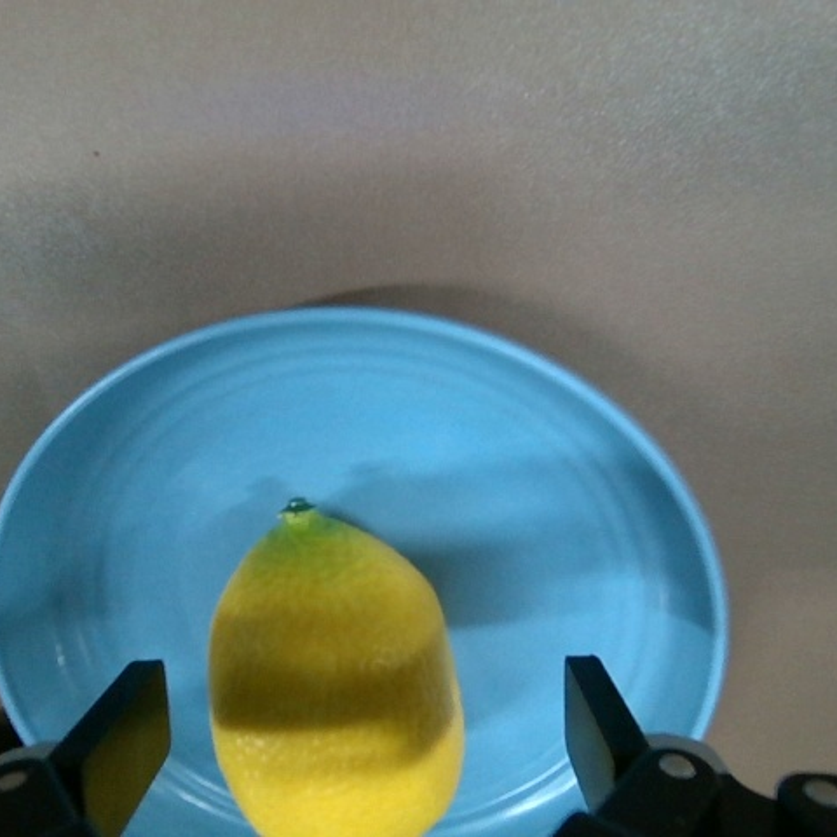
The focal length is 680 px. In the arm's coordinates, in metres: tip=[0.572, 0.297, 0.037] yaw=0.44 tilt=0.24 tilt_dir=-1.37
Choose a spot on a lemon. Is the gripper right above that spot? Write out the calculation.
Lemon: pixel (335, 670)
Spot straight below the gripper: (368, 666)
Offset right in the picture ≈ -0.006 m
Offset up in the picture ≈ 0.009 m
Picture right, in the arm's axes = (cos(yaw), sin(yaw)) = (cos(0.44), sin(0.44)) = (0.905, 0.426)
Picture up, in the arm's axes = (-sin(yaw), cos(yaw)) = (-0.426, 0.905)
Move = offset right × picture right + offset up × picture up = -0.006 × (0.905, 0.426) + 0.009 × (-0.426, 0.905) = (-0.009, 0.006) m
New position = tip + move = (0.572, 0.297) + (-0.009, 0.006) = (0.563, 0.303) m
Length of the move = √((-0.009)² + 0.006²) = 0.011 m
Lined up (within 0.02 m)? 0.011 < 0.02, so yes
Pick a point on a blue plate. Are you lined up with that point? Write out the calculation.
Blue plate: pixel (546, 436)
Spot straight below the gripper: (368, 666)
Offset right in the picture ≈ 0.045 m
Offset up in the picture ≈ 0.049 m
Picture right, in the arm's axes = (cos(yaw), sin(yaw)) = (cos(0.44), sin(0.44)) = (0.905, 0.426)
Picture up, in the arm's axes = (-sin(yaw), cos(yaw)) = (-0.426, 0.905)
Move = offset right × picture right + offset up × picture up = 0.045 × (0.905, 0.426) + 0.049 × (-0.426, 0.905) = (0.020, 0.064) m
New position = tip + move = (0.572, 0.297) + (0.020, 0.064) = (0.592, 0.361) m
Length of the move = √(0.020² + 0.064²) = 0.067 m
Lined up (within 0.02 m)? 0.067 ≥ 0.02, so no
